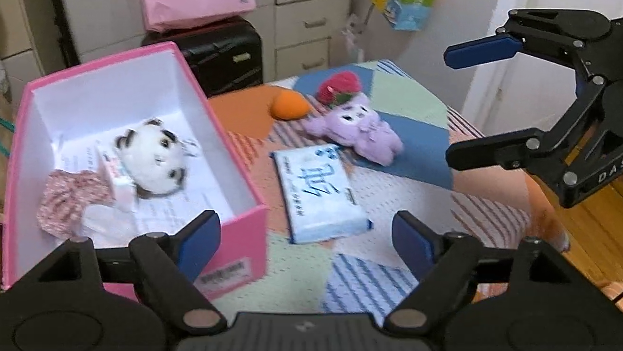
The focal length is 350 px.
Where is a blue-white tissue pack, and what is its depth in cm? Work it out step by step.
Position in the image: (322, 195)
Edge pixels: (284, 199), (351, 185)
Span in pixels = √((351 − 284)² + (199 − 185)²) = 68 px
Actual span ≈ 7.4 cm
Depth = focal length × actual span / span in pixels = 350 × 7.4 / 68 = 38.1 cm
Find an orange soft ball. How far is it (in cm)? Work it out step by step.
Position in the image: (289, 105)
Edge pixels: (271, 105), (310, 105)
Span in pixels = 310 − 271 = 39 px
Actual span ≈ 5.3 cm
Depth = focal length × actual span / span in pixels = 350 × 5.3 / 39 = 47.6 cm
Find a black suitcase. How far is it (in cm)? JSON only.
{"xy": [214, 60], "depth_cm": 96.3}
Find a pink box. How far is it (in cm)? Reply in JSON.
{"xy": [230, 235], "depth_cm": 23.4}
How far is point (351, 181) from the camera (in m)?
0.408
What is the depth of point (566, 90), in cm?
119.9
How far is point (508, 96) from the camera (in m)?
1.020
